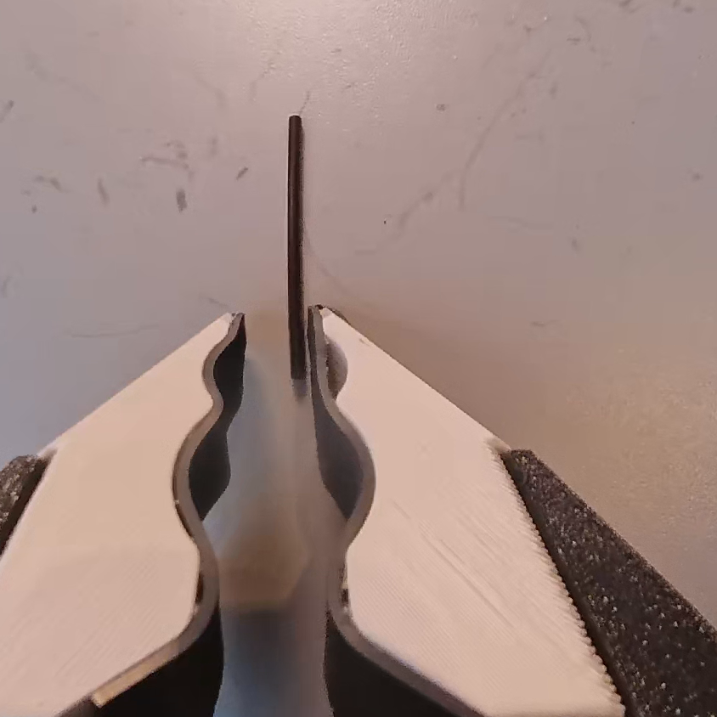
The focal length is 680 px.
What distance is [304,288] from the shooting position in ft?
0.517

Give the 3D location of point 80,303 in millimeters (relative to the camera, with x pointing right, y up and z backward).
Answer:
(-69, 13, -162)

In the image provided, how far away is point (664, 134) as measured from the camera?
0.520 feet

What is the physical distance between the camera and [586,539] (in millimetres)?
86

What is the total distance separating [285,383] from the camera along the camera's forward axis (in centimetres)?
15.2

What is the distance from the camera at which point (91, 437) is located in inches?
3.76

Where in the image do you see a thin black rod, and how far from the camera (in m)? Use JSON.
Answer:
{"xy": [293, 234], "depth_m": 0.160}

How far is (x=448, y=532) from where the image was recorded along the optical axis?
8.5 centimetres

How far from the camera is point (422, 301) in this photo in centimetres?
15.4

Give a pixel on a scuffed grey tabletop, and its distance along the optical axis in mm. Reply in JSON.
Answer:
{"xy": [622, 110], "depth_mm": 161}

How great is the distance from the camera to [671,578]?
0.134 m
